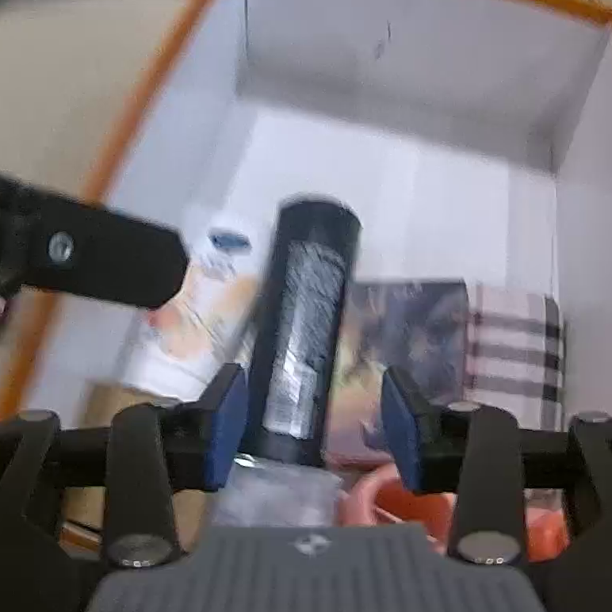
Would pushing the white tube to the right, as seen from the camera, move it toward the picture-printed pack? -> yes
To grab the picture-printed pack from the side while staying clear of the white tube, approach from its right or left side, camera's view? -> right
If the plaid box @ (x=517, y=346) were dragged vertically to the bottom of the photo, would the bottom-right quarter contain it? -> yes
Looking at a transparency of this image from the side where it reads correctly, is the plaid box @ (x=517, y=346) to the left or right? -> right
